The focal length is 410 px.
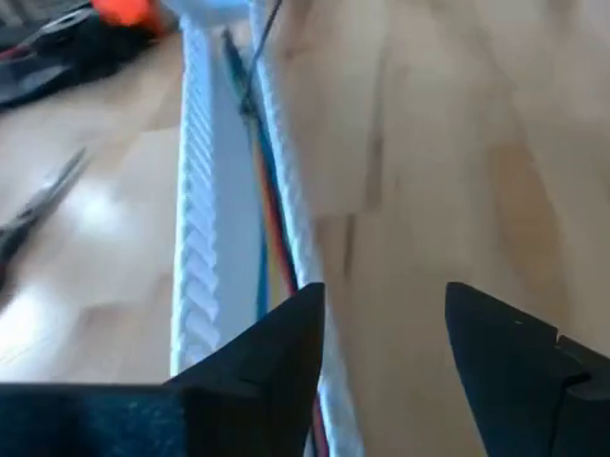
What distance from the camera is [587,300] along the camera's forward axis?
0.16 metres

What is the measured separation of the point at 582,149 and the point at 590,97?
0.181 feet

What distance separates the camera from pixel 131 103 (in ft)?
1.42

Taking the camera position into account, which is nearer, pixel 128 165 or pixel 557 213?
pixel 557 213

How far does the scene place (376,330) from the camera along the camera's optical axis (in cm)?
18.5

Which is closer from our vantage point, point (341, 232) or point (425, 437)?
point (425, 437)

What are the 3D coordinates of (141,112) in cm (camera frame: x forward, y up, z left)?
(41.3, 11.2, 15.6)

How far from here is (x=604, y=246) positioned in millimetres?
178

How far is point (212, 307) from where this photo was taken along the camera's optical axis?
0.20m

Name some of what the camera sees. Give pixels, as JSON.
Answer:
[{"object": "cables", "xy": [270, 217]}, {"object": "white slotted duct", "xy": [198, 229]}]

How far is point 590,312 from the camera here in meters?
0.16

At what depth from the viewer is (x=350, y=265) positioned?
0.21m

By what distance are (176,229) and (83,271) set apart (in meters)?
0.06

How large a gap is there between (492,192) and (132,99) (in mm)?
373

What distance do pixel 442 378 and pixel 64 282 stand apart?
234 millimetres

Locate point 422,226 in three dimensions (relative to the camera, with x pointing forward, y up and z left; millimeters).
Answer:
(218, 1, -64)

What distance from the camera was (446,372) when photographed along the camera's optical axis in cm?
16.3

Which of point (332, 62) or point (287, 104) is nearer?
point (287, 104)
